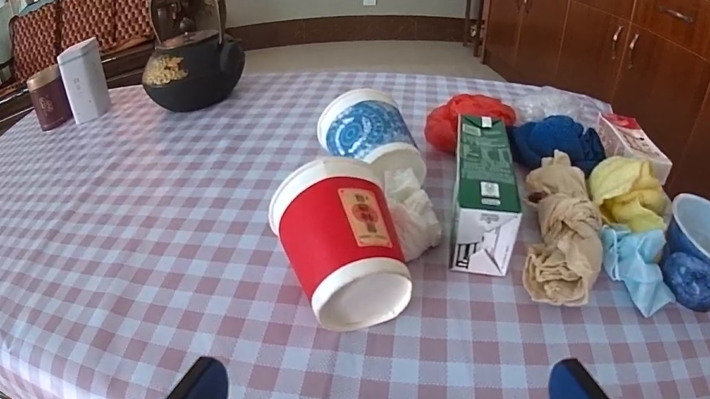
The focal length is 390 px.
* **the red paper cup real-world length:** 9.9 cm
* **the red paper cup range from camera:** 19.7 cm
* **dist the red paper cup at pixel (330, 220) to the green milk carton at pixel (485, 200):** 8.7 cm
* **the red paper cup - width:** 5.9 cm
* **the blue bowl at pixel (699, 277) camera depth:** 19.9 cm
